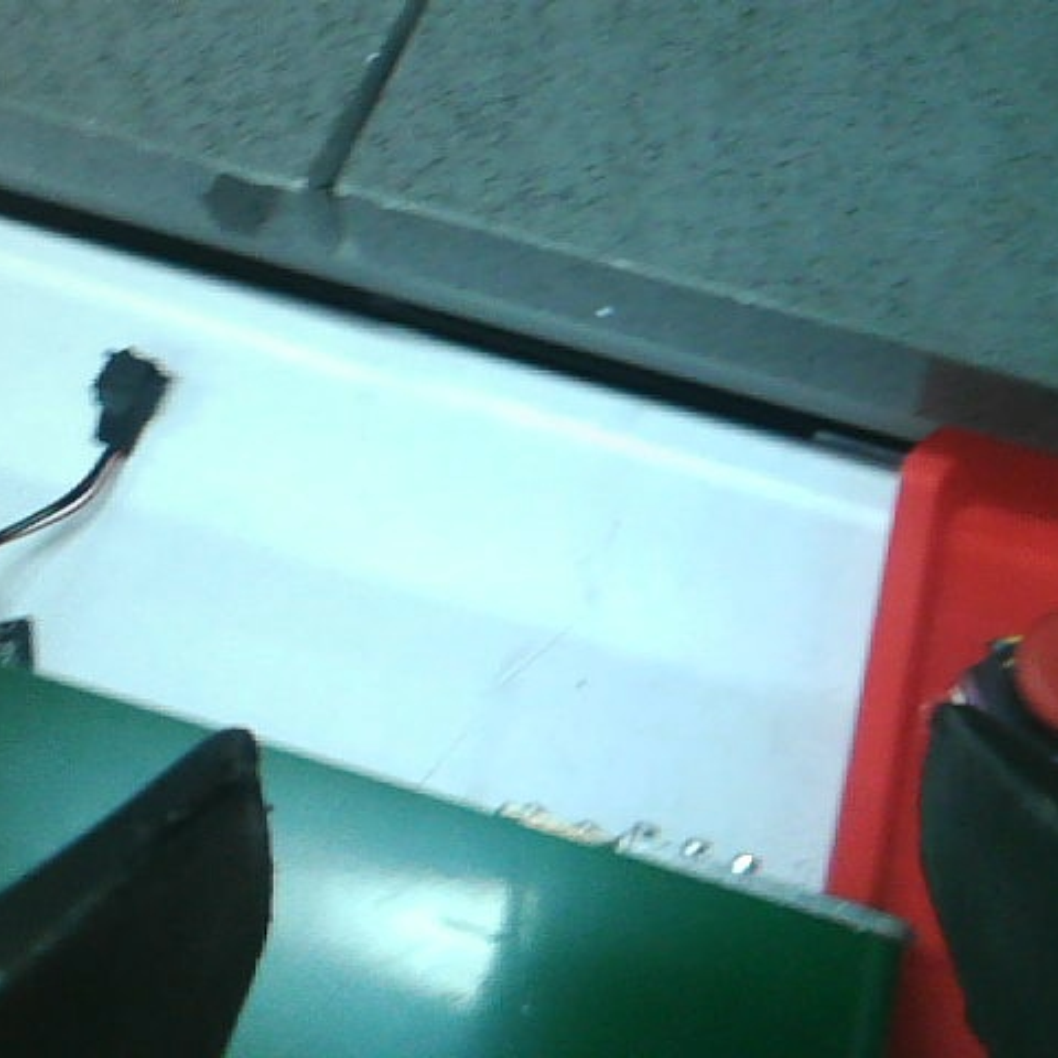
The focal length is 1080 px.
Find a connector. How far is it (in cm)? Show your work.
Position in the image: (133, 384)
Edge pixels: (103, 441), (145, 357)
Span in pixels = sqrt((145 - 103)^2 + (441 - 357)^2) = 94 px
Real span ≈ 3.5 cm
Distance = focal length * real span / span in pixels = 1080 * 3.5 / 94 = 40.2 cm
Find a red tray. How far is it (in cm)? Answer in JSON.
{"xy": [1010, 534], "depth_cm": 39.4}
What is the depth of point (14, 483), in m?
0.403
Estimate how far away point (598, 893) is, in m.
0.282
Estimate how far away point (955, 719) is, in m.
0.107
